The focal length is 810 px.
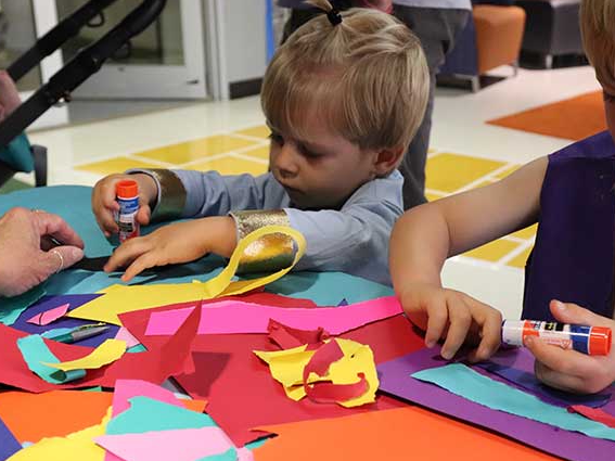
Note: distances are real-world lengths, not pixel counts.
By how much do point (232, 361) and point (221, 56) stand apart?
4.01m

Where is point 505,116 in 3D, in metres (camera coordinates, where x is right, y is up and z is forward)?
(1.04, 0.60, 4.18)

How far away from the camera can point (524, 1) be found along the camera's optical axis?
561 centimetres

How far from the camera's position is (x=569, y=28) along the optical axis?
563cm

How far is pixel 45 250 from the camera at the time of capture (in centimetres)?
95

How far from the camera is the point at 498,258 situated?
7.42 feet

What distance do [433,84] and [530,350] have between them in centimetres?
124

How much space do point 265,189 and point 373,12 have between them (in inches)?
12.2

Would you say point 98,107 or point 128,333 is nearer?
point 128,333

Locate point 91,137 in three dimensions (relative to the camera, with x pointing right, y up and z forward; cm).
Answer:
(-97, 42, 374)

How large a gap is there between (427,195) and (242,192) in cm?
163

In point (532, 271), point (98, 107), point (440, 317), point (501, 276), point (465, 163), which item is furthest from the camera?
point (98, 107)

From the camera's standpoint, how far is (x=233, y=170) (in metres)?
3.09

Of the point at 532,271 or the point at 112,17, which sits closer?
the point at 532,271

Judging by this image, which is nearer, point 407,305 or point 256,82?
point 407,305

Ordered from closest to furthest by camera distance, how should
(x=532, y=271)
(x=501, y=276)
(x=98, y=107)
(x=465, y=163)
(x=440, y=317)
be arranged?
(x=440, y=317) < (x=532, y=271) < (x=501, y=276) < (x=465, y=163) < (x=98, y=107)

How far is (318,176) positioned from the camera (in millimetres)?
1113

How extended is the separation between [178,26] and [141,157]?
1.49 m

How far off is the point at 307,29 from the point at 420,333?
21.5 inches

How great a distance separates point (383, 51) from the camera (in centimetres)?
109

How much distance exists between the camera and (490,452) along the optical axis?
1.83 feet

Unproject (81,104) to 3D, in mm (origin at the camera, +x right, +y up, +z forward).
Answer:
(-1227, 687, 4540)

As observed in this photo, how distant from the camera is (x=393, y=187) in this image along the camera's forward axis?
1.14 meters
